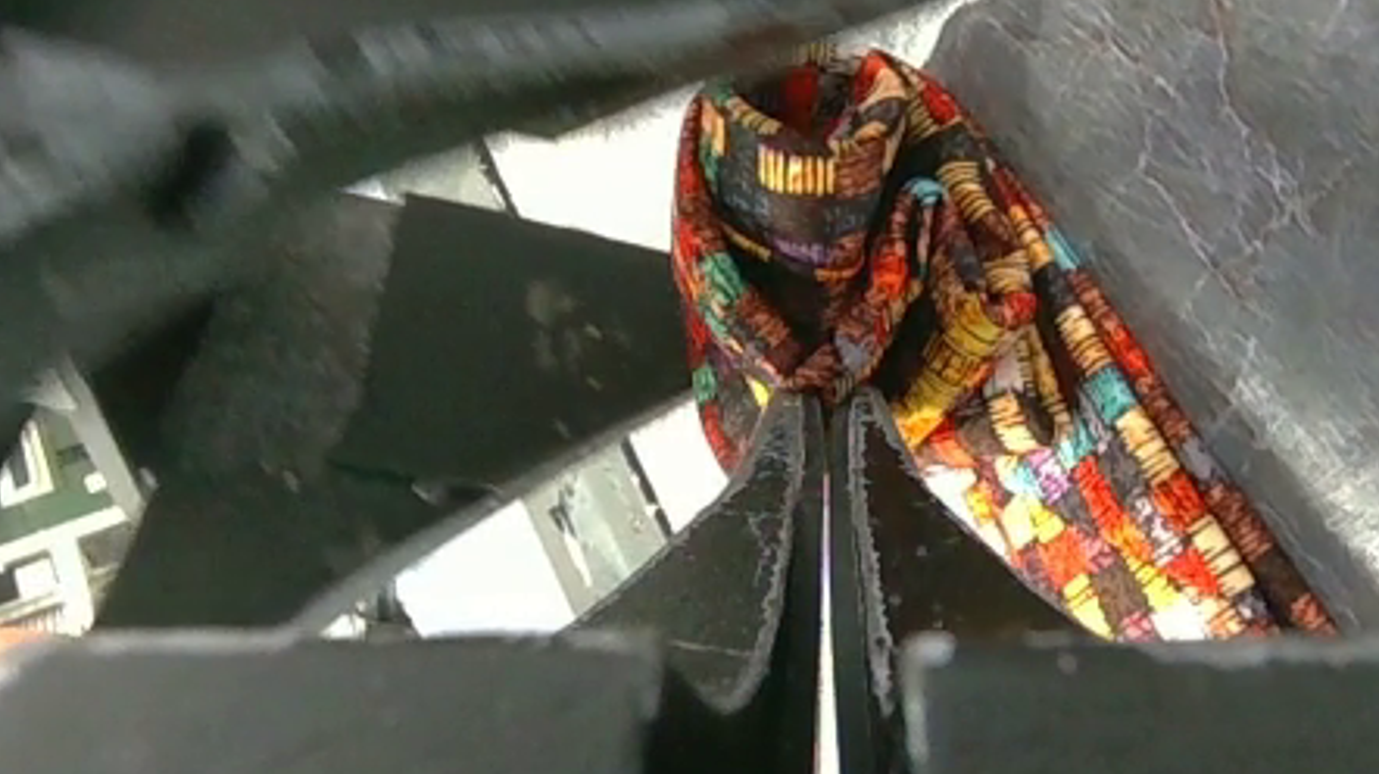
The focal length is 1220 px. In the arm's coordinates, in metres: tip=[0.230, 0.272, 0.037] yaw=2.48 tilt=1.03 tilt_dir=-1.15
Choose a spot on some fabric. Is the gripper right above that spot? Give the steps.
Fabric: at (859, 241)
Spot straight below the gripper: (920, 382)
Gap right in the picture ≈ -0.002 m
Gap up in the picture ≈ 0.022 m
Picture right, in the arm's axes = (cos(yaw), sin(yaw)) = (cos(2.48), sin(2.48)) = (-0.789, 0.614)
Picture up, in the arm's axes = (-sin(yaw), cos(yaw)) = (-0.614, -0.789)
Move = gap right × picture right + gap up × picture up = -0.002 × (-0.789, 0.614) + 0.022 × (-0.614, -0.789) = (-0.012, -0.019) m
Target = tip + move = (0.230, 0.272) + (-0.012, -0.019) = (0.218, 0.253) m
Length of the move = √((-0.012)² + (-0.019)²) = 0.022 m
Lined up (within 0.02 m)? 0.022 ≥ 0.02, so no
